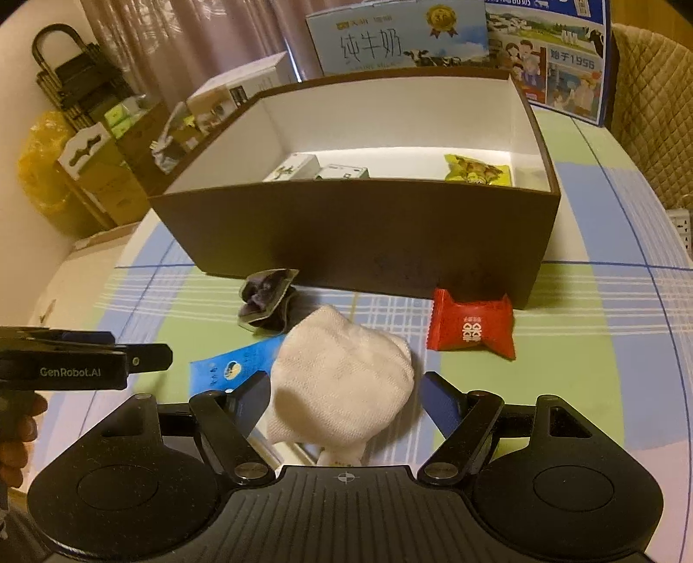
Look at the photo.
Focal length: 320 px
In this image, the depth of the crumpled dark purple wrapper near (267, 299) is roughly 25 centimeters.
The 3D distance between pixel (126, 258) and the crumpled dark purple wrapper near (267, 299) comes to 36 centimeters.
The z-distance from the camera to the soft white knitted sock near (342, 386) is 18 centimeters.
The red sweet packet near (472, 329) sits 22 centimeters from the camera.
